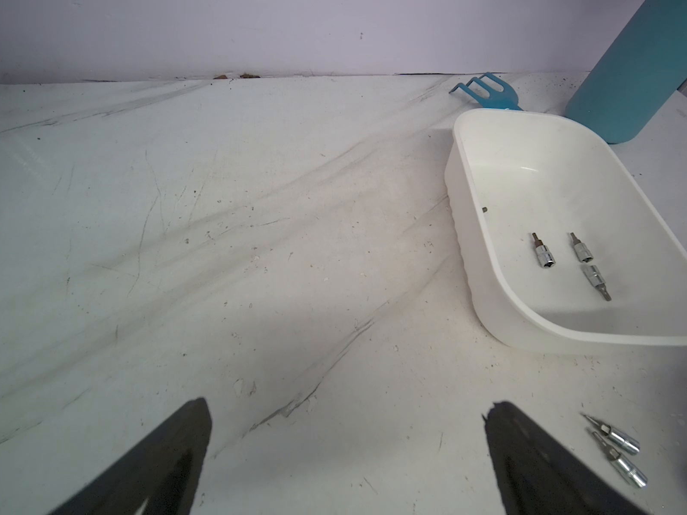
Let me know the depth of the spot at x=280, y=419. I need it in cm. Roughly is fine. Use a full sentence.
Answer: The camera sees the spot at x=280, y=419 at a depth of 21 centimeters.
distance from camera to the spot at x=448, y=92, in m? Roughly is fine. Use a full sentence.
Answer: The spot at x=448, y=92 has a depth from the camera of 0.45 meters.
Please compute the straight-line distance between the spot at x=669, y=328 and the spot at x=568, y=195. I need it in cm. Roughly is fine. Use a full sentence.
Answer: The vector from the spot at x=669, y=328 to the spot at x=568, y=195 has a length of 16 centimeters.
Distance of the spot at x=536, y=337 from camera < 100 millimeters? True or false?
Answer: False
